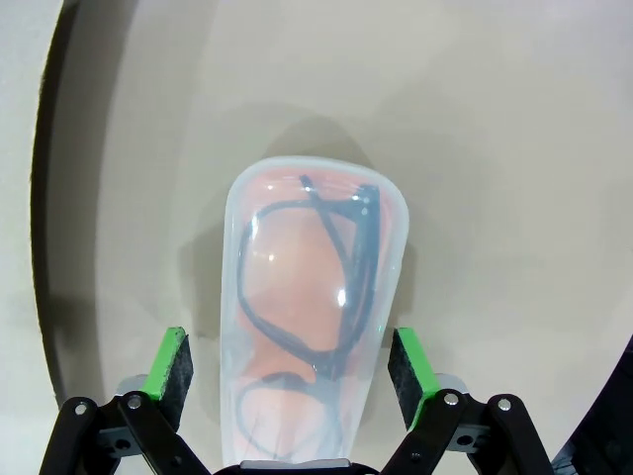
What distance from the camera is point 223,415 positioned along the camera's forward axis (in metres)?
0.160

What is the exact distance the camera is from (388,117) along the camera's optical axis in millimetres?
127

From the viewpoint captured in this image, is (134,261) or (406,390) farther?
(134,261)

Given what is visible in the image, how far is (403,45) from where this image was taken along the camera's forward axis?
0.118 metres

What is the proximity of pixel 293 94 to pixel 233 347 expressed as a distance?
4.07 inches

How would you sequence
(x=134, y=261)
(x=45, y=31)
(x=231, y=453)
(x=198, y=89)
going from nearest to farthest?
(x=45, y=31), (x=198, y=89), (x=134, y=261), (x=231, y=453)

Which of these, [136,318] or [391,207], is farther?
[136,318]

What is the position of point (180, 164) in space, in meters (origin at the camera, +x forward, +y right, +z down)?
(0.131, -0.054, -0.031)

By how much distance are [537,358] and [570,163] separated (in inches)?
4.14

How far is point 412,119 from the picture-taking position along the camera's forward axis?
0.127 metres

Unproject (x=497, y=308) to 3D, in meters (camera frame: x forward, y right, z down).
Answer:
(0.153, 0.085, 0.030)

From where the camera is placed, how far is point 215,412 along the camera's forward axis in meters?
0.172

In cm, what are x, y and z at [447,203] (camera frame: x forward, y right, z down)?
(13.7, 5.3, -1.7)

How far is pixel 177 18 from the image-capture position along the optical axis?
0.371 ft

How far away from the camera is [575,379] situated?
17.1 cm

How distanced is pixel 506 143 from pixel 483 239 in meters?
0.042

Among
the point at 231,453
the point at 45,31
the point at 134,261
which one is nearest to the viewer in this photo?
the point at 45,31

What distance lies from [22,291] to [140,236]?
58 millimetres

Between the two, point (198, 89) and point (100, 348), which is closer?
point (198, 89)

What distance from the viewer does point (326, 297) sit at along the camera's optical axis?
0.440ft

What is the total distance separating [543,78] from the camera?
120 millimetres

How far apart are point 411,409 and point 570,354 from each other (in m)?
0.131

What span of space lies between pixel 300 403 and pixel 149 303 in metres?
0.082
